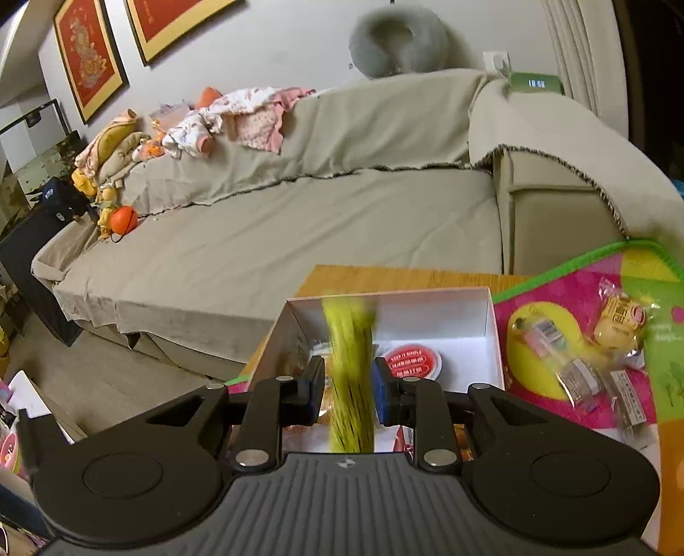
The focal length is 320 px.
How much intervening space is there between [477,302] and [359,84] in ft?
2.813

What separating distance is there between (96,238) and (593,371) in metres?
2.221

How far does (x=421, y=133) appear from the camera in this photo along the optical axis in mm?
816

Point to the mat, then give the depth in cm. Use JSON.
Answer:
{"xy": [599, 277], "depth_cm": 29.1}

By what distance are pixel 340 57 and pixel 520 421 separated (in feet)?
3.973

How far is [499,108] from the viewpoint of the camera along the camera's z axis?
1.554 ft

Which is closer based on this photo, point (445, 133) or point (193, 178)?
point (445, 133)

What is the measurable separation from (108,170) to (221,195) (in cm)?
87.7

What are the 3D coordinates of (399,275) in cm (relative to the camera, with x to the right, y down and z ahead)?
(6.9, -1.7, 41.7)

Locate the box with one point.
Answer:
[487,312]

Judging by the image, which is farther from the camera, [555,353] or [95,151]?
[95,151]

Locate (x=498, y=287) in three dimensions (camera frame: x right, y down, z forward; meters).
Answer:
(0.178, -0.002, 0.347)

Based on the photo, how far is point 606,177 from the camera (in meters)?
0.246

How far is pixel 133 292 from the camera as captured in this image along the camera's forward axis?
0.823 meters

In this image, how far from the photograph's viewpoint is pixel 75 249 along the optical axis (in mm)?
1392

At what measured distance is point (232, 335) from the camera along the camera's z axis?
658mm

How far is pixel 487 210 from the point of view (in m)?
0.610

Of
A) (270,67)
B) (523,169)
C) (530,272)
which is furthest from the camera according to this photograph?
(270,67)

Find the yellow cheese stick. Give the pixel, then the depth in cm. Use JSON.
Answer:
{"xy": [348, 342], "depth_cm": 13.7}

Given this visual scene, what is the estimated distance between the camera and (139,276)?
86.6cm
